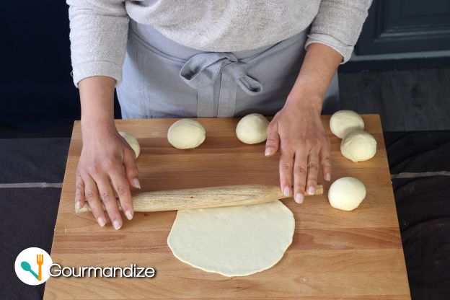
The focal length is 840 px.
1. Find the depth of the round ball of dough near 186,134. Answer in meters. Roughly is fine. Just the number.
1.4
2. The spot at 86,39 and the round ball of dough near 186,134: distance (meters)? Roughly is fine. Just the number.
0.2
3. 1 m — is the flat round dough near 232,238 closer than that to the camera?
Nope
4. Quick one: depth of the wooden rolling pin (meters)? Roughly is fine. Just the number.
1.3
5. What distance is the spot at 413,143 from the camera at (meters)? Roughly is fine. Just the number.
1.6
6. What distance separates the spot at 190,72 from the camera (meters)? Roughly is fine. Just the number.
1.4
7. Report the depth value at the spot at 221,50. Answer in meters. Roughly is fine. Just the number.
1.4
